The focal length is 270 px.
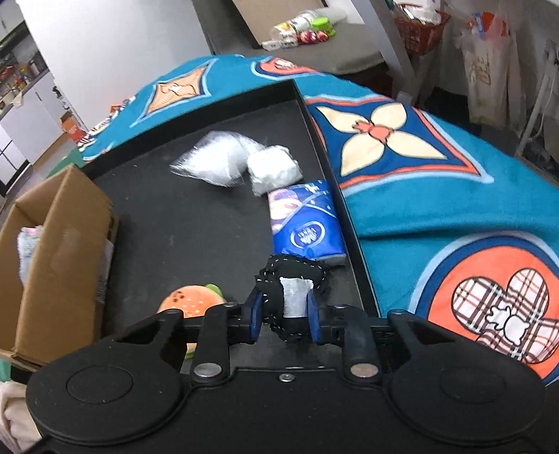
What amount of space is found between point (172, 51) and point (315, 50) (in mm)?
1154

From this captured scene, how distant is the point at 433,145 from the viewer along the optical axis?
0.222 metres

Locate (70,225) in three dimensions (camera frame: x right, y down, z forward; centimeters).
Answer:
(-18.4, -0.1, 18.2)

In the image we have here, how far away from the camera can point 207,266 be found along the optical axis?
0.209 metres

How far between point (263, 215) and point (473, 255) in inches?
6.86

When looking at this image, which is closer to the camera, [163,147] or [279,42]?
[163,147]

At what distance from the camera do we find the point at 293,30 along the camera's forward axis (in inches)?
20.96

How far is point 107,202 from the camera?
0.238m

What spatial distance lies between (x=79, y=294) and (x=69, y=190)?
0.309 ft

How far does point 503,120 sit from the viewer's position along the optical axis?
37.0cm

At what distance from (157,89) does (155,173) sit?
0.330 m

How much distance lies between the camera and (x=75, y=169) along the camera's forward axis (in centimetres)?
19.7

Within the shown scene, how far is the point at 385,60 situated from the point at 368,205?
15.64 inches

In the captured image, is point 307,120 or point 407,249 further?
point 307,120

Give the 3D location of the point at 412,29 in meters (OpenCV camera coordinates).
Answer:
(0.241, -0.364, 0.342)

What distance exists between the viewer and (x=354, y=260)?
0.169 m

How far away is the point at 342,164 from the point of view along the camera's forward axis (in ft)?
0.781

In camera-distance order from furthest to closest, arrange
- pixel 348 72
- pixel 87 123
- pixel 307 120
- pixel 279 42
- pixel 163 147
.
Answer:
pixel 87 123, pixel 279 42, pixel 348 72, pixel 163 147, pixel 307 120

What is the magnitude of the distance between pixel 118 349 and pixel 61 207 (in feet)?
0.634

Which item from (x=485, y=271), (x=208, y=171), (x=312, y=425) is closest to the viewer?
(x=312, y=425)

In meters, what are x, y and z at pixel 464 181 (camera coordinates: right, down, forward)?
(0.164, -0.041, 0.193)

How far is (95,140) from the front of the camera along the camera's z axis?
45.4 centimetres

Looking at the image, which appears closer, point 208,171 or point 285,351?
point 285,351
